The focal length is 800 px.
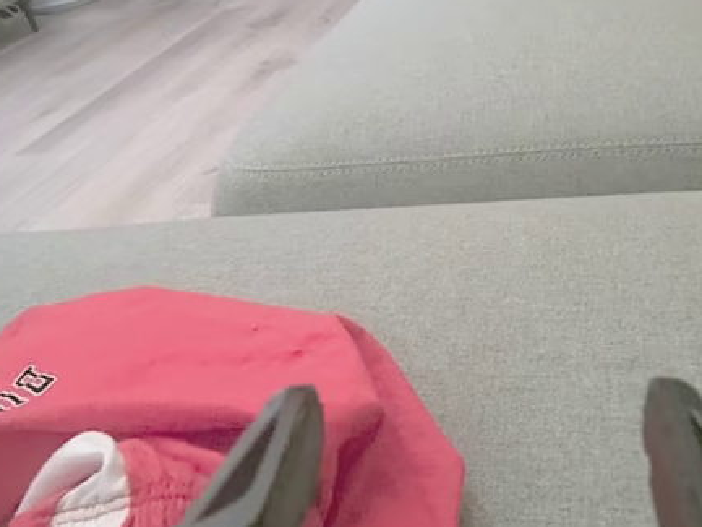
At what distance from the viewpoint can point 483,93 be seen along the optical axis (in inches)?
27.29

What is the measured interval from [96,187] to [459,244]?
55.63 inches

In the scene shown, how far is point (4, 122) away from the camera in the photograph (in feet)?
7.398

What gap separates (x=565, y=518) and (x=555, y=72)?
1.710 ft

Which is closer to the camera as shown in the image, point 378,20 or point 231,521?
point 231,521

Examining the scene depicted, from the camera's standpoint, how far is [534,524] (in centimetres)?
25.2

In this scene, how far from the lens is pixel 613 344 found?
32.0cm

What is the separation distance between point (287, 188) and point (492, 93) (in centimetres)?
19.3

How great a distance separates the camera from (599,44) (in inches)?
28.39

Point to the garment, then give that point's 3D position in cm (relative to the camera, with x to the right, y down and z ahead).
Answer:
(115, 456), at (-5.8, 4.8, 20.6)

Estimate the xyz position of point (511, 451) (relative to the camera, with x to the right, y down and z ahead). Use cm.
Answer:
(5.8, 6.9, 28.2)

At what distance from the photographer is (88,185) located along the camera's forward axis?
5.696 ft

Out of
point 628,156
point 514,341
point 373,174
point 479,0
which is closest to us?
point 514,341

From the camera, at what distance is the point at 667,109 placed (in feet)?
2.027

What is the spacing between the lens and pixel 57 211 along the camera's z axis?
65.28 inches

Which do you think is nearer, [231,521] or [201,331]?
[231,521]

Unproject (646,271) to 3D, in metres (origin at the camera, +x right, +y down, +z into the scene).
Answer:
(0.140, 0.003, 0.367)

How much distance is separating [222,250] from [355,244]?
0.085 meters
